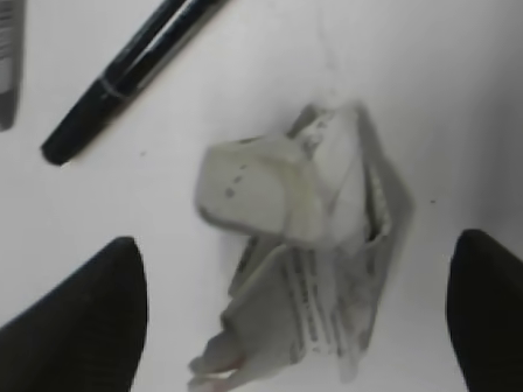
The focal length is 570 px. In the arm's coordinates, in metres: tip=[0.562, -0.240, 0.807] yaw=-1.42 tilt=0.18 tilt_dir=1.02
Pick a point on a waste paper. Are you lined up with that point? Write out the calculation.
Waste paper: at (302, 251)
Going straight down, the gripper lands at: (302, 264)
Offset right in the picture ≈ 0.001 m
Offset up in the picture ≈ 0.004 m
Picture right, in the arm's axes = (cos(yaw), sin(yaw)) = (cos(-1.42), sin(-1.42)) = (0.150, -0.989)
Picture up, in the arm's axes = (-sin(yaw), cos(yaw)) = (0.989, 0.150)
Move = offset right · picture right + offset up · picture up = 0.001 · (0.150, -0.989) + 0.004 · (0.989, 0.150) = (0.004, 0.000) m
Target = tip + move = (0.562, -0.240) + (0.004, 0.000) = (0.566, -0.240) m
Distance to move = √(0.004² + 0.000²) = 0.004 m
Lined up (within 0.02 m)? 0.004 < 0.02, so yes
